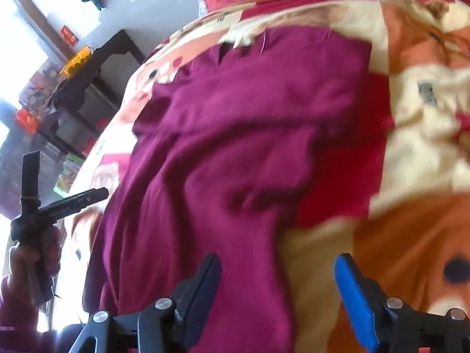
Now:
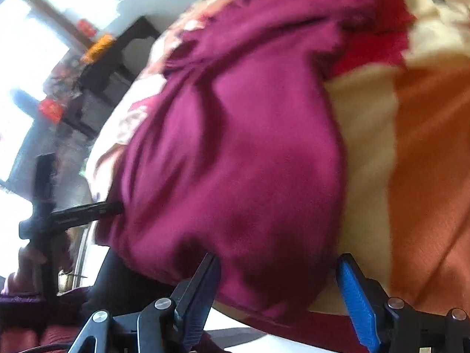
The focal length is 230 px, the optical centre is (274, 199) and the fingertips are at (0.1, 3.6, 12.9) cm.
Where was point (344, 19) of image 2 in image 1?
[317, 134]
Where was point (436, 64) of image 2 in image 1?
[402, 208]
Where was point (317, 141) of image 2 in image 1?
[274, 306]
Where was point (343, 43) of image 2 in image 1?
[311, 172]
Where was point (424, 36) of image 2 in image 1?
[400, 157]
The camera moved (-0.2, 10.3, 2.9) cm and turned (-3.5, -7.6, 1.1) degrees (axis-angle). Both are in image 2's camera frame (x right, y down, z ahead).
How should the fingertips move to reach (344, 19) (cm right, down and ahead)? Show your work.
Same point in image 1: (317, 134)
Lens distortion: too large to triangulate
Depth by eye: about 17.0 cm
Right of the camera: about 7.1 cm
Down from the camera: about -18.1 cm
From the fingertips = (right, down, depth) - fingertips = (7.1, -18.1, 17.0) - (0.1, 3.6, 12.9) = (7.0, -21.7, 4.1) cm
Between the fingers? no
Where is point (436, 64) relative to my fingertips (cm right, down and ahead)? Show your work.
Same point in image 1: (402, 208)
Lens distortion: too large to triangulate
Depth by eye: about 12.6 cm
Right of the camera: about 13.1 cm
Down from the camera: about -10.9 cm
From the fingertips = (right, down, depth) - fingertips = (13.1, -10.9, 12.6) - (0.1, 3.6, 12.9) = (13.0, -14.5, -0.3) cm
Between the fingers? no
